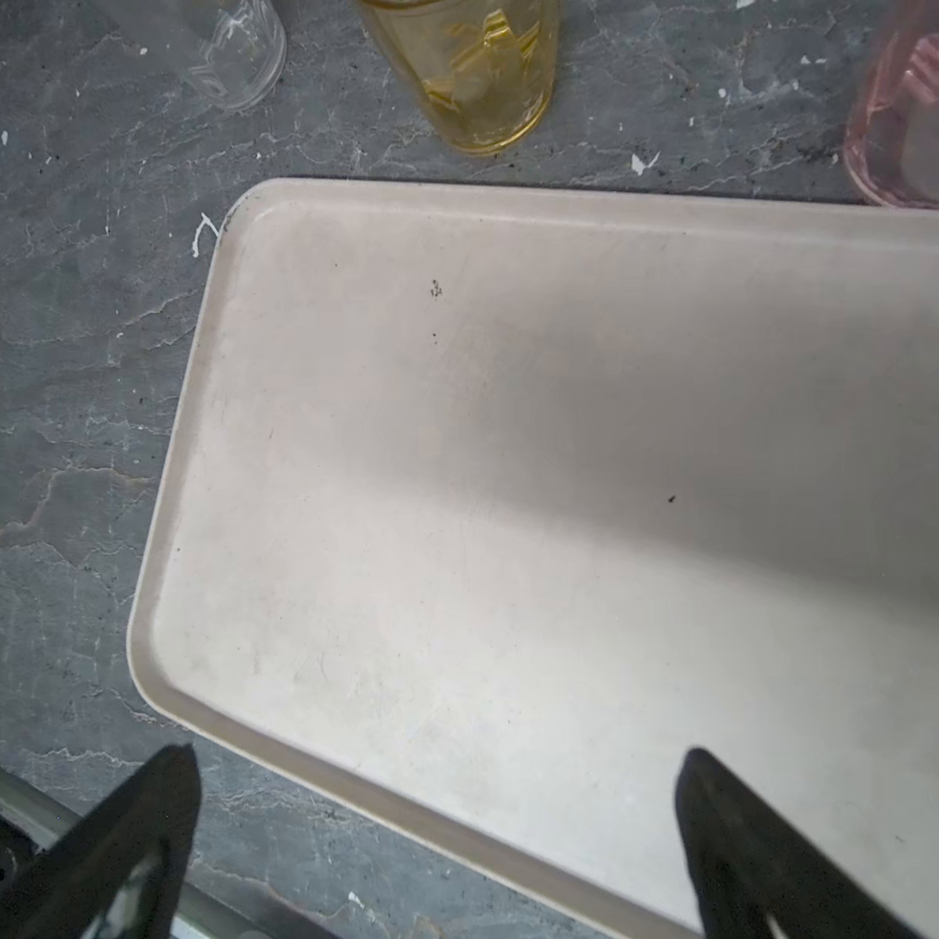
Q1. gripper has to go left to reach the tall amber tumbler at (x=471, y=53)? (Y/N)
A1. N

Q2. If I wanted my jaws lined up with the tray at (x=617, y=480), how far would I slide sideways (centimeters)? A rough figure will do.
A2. right 8

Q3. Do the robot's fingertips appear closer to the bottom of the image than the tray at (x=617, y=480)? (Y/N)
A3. Y

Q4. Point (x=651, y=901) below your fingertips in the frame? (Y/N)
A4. Y

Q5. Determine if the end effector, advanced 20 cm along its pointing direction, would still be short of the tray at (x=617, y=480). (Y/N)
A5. N

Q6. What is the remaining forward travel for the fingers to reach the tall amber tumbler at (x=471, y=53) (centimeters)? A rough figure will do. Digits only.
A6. 18

